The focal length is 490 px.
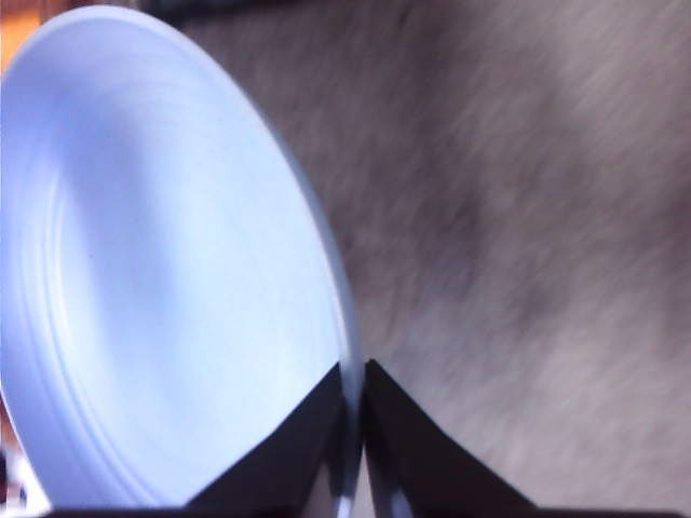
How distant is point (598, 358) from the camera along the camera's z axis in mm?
154

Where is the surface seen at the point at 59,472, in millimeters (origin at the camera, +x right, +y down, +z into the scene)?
(-119, 87, 198)

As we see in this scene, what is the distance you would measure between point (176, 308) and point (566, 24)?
0.532 ft

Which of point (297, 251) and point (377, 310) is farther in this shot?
point (377, 310)

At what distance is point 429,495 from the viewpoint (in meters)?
0.068

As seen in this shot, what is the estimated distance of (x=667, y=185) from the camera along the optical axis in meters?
0.141

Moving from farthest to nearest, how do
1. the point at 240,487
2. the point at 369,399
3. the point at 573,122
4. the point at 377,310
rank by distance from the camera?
the point at 377,310
the point at 573,122
the point at 369,399
the point at 240,487

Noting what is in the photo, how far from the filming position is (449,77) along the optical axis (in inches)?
7.05

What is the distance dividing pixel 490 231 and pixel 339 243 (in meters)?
0.068

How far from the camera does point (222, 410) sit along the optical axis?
0.553 feet

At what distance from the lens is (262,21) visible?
234mm

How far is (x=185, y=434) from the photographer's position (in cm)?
18.2

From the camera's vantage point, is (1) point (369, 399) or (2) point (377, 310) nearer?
(1) point (369, 399)

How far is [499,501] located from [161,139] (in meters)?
0.142

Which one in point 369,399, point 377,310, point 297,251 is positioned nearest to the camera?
point 369,399

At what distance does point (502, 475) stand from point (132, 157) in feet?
0.563

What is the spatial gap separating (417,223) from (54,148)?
0.140 metres

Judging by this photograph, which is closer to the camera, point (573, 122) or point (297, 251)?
point (297, 251)

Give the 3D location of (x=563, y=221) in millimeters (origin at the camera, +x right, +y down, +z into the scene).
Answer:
(67, -12, 158)

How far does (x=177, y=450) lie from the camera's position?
0.184 m

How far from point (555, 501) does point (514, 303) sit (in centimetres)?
6.7

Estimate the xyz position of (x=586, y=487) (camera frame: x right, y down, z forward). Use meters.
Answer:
(0.075, 0.074, 0.158)

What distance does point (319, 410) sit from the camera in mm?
94
